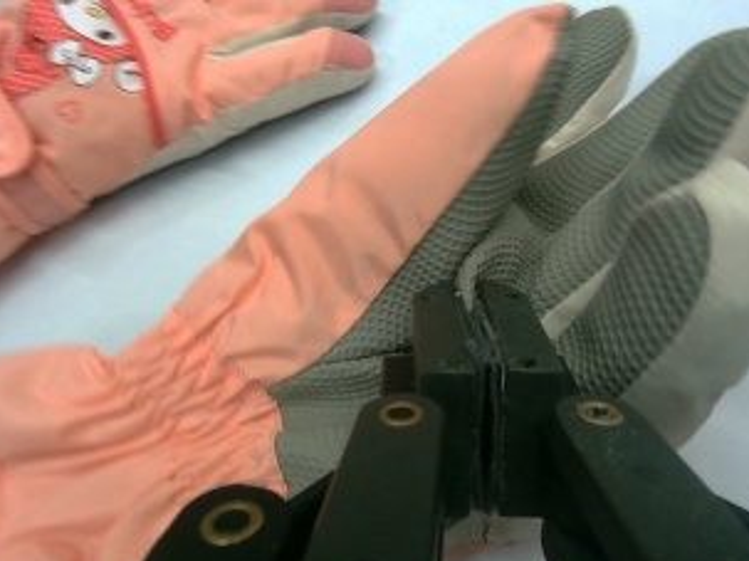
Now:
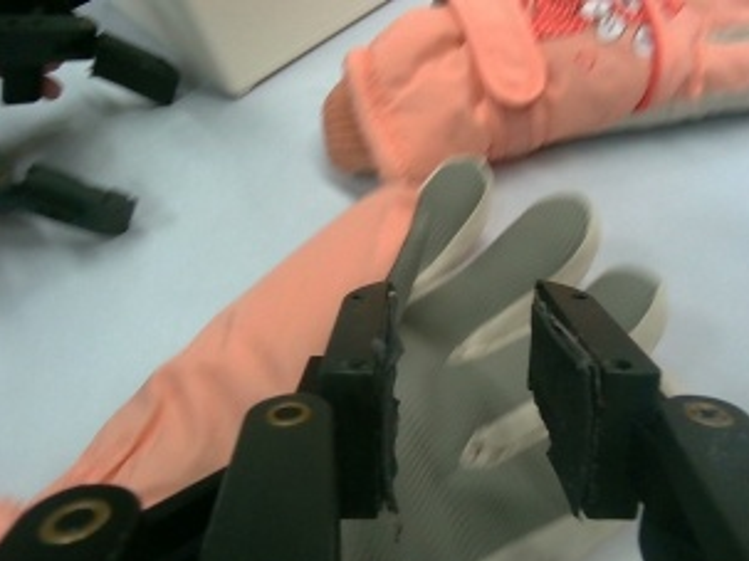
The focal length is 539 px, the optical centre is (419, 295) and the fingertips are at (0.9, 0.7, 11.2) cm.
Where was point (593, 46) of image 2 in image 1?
[73, 94]
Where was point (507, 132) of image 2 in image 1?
[20, 205]
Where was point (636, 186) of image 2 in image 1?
[199, 218]
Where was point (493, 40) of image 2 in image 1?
out of view
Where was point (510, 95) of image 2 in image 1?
out of view
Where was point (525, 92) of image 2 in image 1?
[10, 162]
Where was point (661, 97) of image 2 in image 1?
[173, 128]
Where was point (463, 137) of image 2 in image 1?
out of view
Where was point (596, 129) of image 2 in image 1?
[133, 173]
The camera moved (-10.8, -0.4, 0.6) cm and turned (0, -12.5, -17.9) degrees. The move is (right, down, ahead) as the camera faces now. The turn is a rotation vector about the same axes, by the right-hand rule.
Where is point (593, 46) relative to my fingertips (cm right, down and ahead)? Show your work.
Same point in image 1: (73, 94)
Lens distortion: small
Corrected for the turn = (73, 94) rotated by (0, 12.5, 17.9) degrees = (287, 42)
Disparity in x = 287 - 593 = -306 px
Pixels from centre = 287 - 419 = -132 px
Depth = (focal length · move right - pixels from centre · move ahead) / disparity = (539 · (-10.8) - (-132) · 0.6) / (-306) = (-5821.2 - (-79.2)) / (-306) = -5742 / (-306) = 18.8 cm
Right of the camera = (x - centre x) · depth / focal length = (593 - 419) · 18.8 / 539 = 6.1 cm
Down from the camera = (y - centre y) · depth / focal length = (46 - 295) · 18.8 / 539 = -8.7 cm
Offset = (right, down, depth) - fingertips = (6.1, -8.7, 18.8) - (0.9, 0.7, 11.2) = (5.2, -9.4, 7.6) cm
Between the fingers? no
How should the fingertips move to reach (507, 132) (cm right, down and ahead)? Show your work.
Same point in image 1: (20, 205)
Lens distortion: small
Corrected for the turn = (20, 205) rotated by (0, 12.5, 17.9) degrees = (217, 127)
Disparity in x = 217 - 507 = -290 px
Pixels from centre = 217 - 419 = -202 px
Depth = (focal length · move right - pixels from centre · move ahead) / disparity = (539 · (-10.8) - (-202) · 0.6) / (-290) = (-5821.2 - (-121.2)) / (-290) = -5700 / (-290) = 19.7 cm
Right of the camera = (x - centre x) · depth / focal length = (507 - 419) · 19.7 / 539 = 3.2 cm
Down from the camera = (y - centre y) · depth / focal length = (132 - 295) · 19.7 / 539 = -6.0 cm
Offset = (right, down, depth) - fingertips = (3.2, -6.0, 19.7) - (0.9, 0.7, 11.2) = (2.3, -6.7, 8.5) cm
Between the fingers? no
